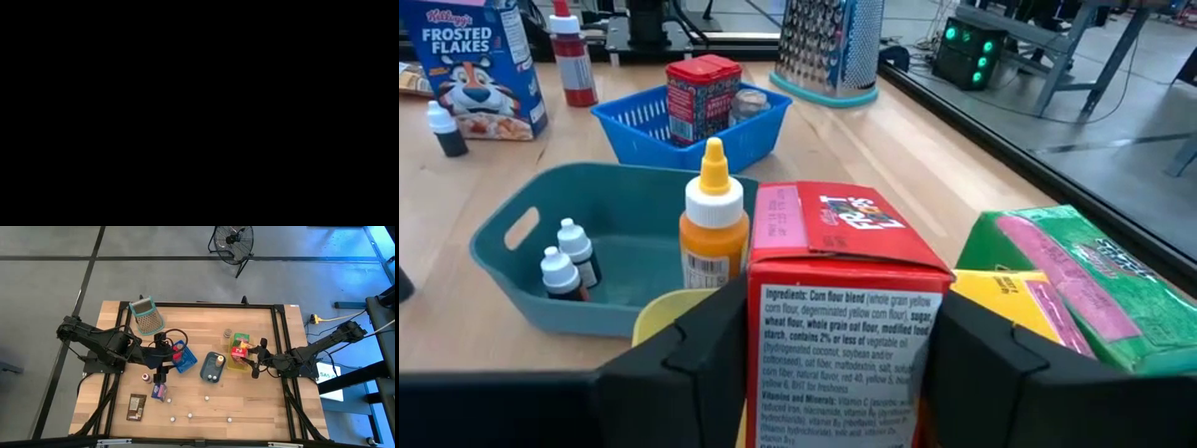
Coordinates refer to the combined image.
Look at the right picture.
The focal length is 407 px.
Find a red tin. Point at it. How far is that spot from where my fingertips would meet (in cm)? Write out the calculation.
Where the fingertips would meet: at (835, 292), depth ≈ 10.9 cm
Red tin: at (701, 96), depth ≈ 36.6 cm
Ahead = object depth - fingertip depth = 36.6 - 10.9 = 25.7 cm
Right of the fingertips ≈ -9.6 cm
Down from the fingertips ≈ -13.2 cm
Total distance = √(ahead² + right² + down²) = √(25.7² + (-9.6)² + (-13.2)²) = 30.4 cm
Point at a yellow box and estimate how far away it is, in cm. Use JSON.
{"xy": [1017, 304], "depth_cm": 10.8}
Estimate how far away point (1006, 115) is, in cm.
304.2
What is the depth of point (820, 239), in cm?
9.1
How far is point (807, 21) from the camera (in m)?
0.53
